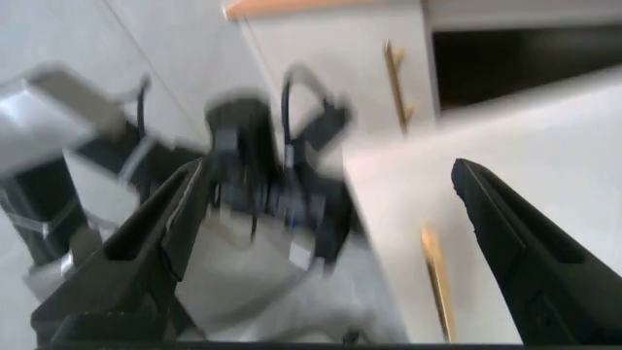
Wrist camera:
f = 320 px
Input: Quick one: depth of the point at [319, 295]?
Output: 38.7in
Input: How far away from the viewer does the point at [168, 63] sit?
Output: 24.7in
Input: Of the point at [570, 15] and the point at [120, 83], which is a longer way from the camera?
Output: the point at [120, 83]
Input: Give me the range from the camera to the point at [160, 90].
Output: 25.0in
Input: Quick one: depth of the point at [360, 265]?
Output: 39.4in
